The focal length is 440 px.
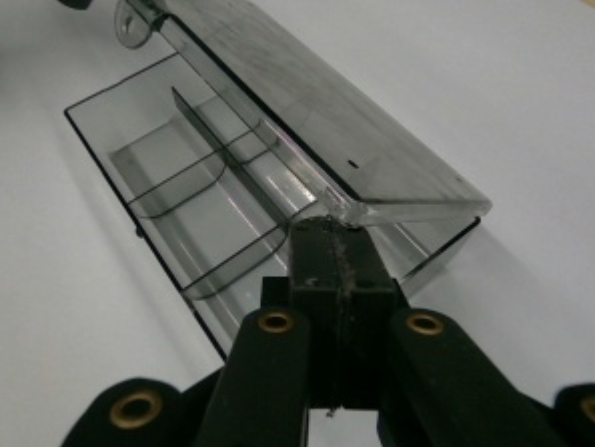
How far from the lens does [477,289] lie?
223 mm

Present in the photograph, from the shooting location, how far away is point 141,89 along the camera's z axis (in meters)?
0.25

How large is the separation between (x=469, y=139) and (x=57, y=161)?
258 mm

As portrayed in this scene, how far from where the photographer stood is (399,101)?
11.19 inches

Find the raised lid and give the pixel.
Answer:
[307,89]

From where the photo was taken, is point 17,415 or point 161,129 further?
point 161,129

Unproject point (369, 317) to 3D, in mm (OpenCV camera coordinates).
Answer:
(12, 16, 76)

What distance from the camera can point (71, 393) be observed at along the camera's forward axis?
203 millimetres

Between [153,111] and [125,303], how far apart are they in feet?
0.39

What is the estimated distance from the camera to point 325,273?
81 mm

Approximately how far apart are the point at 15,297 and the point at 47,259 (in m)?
0.03

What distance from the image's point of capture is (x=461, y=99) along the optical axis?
0.28m

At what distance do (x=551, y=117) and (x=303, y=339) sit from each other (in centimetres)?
27.4

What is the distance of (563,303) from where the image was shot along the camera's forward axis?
0.717ft

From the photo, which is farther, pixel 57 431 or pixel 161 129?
pixel 161 129

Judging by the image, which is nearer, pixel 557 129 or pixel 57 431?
pixel 57 431

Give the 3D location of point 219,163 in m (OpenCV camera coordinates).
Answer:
(-0.045, -0.034, 0.246)

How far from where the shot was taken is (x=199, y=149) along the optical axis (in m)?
0.27
